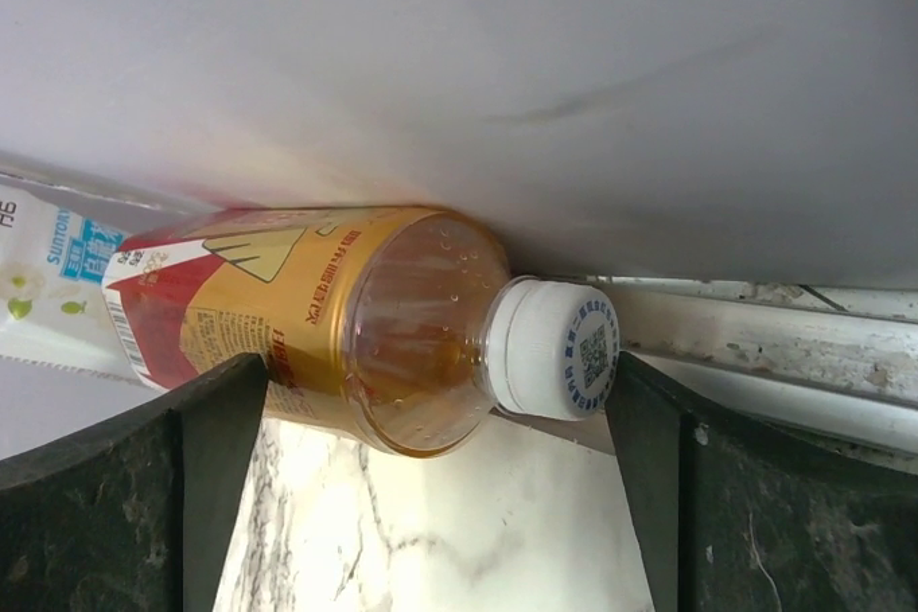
Which is horizontally closer to the left edge of the image, the white cap @ x=553, y=330 or the yellow-orange bottle @ x=382, y=310?
The yellow-orange bottle

To list the white cap @ x=553, y=330 after the yellow-orange bottle @ x=382, y=310 when naming things across the image from one edge to the other, which edge, right or left, do you begin at?
Left

